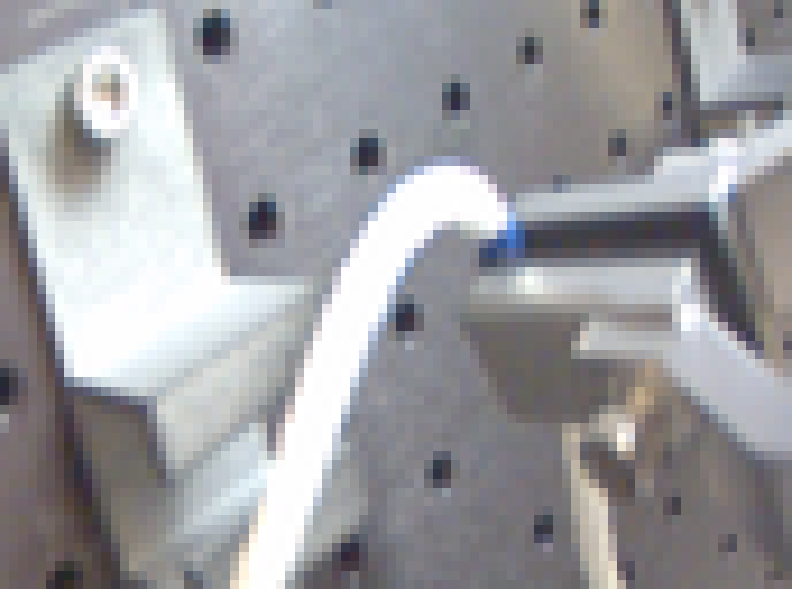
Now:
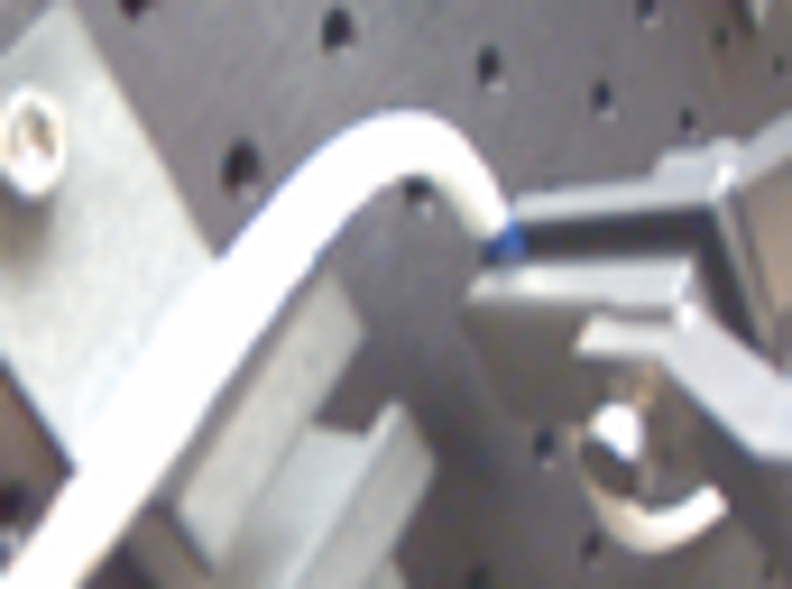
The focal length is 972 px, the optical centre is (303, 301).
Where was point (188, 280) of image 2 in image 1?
[199, 280]
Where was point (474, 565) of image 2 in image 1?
out of view
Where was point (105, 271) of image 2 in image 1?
[135, 236]
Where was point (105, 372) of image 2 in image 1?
[114, 318]
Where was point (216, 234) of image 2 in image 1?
[232, 261]
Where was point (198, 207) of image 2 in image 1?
[220, 233]
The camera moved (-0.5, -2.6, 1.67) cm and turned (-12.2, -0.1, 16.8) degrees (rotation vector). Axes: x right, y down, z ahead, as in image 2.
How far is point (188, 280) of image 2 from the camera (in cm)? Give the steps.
In image 1: (199, 280)
Lens distortion: small
Corrected for the turn = (199, 280) rotated by (12.2, 0.1, -16.8) degrees = (166, 104)
Shift in y = 104 - 280 = -176 px
Pixels from centre = 104 - 301 = -197 px
Depth = (focal length × move down - pixels from centre × move ahead) / shift = (972 × (-2.6) - (-197) × 1.67) / (-176) = (-2527.2 - (-328.99)) / (-176) = -2198.21 / (-176) = 12.5 cm
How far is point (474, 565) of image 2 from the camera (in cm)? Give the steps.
In image 1: out of view, so can't triangulate
Depth ≈ 16.7 cm
